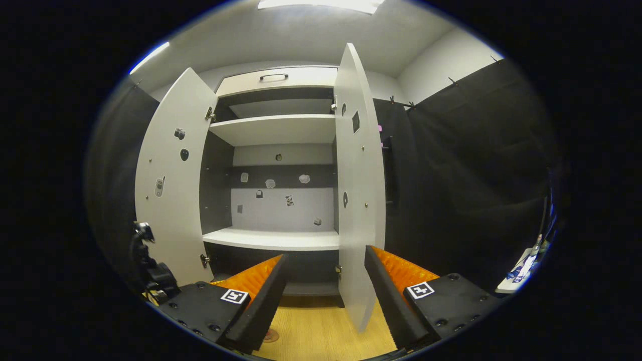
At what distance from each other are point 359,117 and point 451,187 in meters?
1.017

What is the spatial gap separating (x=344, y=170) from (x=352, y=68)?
0.310 metres

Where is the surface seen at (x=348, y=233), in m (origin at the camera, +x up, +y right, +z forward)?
(-0.140, 0.068, 0.384)

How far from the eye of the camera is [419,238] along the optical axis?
1038mm

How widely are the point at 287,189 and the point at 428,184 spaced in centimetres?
102.5

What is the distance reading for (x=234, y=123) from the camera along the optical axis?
471 mm

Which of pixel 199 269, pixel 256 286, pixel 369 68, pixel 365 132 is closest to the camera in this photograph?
pixel 256 286

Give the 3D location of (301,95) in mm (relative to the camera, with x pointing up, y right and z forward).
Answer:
(417, -82, 562)

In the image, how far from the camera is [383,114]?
1.171 meters

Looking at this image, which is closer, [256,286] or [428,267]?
[256,286]

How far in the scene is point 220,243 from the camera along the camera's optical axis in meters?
0.465

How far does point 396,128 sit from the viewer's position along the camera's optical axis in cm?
115.6

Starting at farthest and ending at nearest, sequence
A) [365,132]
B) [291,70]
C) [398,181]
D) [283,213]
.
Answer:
1. [398,181]
2. [283,213]
3. [291,70]
4. [365,132]

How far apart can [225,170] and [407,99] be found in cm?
236.3

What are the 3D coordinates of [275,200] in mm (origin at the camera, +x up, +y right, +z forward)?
(-93, -232, 771)

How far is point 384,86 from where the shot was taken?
1.796 meters

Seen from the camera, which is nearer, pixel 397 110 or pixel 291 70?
pixel 291 70

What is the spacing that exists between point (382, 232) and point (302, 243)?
0.372 metres

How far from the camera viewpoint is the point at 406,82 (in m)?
1.670

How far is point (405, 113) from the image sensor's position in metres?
1.201

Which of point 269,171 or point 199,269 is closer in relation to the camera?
point 199,269

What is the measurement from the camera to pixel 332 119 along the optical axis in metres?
0.517

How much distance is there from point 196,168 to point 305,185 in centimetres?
50.9
